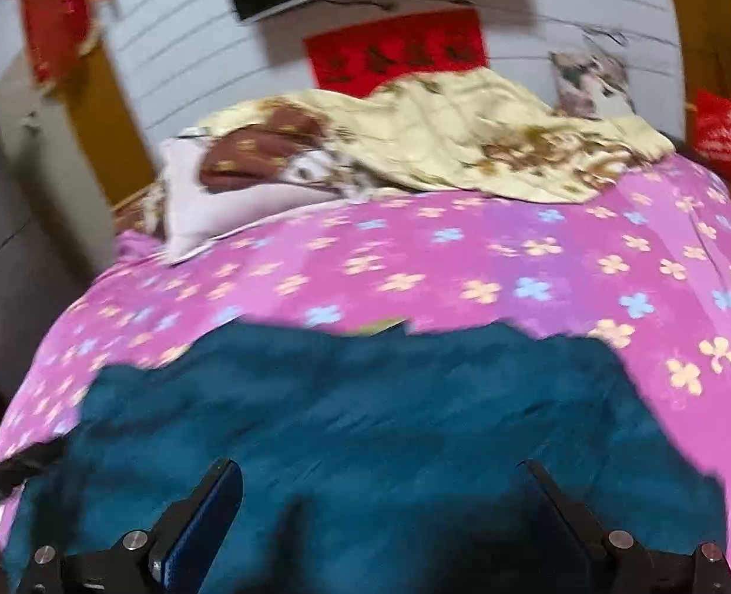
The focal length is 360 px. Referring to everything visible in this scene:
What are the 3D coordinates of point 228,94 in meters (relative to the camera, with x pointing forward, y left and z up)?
(0.979, 0.427, 0.668)

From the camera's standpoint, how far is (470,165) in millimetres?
719

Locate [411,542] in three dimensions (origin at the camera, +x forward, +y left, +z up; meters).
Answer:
(0.115, -0.018, -0.092)

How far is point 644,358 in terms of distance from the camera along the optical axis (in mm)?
237

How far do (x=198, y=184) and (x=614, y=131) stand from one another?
0.883m

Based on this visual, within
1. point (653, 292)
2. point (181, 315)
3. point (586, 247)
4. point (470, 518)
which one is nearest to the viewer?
point (470, 518)

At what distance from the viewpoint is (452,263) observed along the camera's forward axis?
415 mm

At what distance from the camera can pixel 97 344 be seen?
1.761 ft

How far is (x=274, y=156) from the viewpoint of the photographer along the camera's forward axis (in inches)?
26.75

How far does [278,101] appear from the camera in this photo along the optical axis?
74.3 centimetres

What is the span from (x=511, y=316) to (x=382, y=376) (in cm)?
17.2

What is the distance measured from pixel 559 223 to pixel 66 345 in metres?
0.914

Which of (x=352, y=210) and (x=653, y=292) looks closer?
(x=653, y=292)

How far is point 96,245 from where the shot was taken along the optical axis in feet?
4.526

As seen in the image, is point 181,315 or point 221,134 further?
point 221,134

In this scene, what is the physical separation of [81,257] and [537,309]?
1.904m

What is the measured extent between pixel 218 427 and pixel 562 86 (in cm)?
111.3

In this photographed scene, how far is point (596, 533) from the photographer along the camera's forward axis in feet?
0.196

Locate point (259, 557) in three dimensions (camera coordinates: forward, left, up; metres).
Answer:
(0.117, 0.045, -0.105)

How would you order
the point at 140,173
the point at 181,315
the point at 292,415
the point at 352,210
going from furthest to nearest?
the point at 140,173 → the point at 352,210 → the point at 181,315 → the point at 292,415

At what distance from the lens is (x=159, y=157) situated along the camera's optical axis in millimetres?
1105

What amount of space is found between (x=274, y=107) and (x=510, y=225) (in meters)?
0.576

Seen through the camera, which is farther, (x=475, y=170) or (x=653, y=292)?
(x=475, y=170)
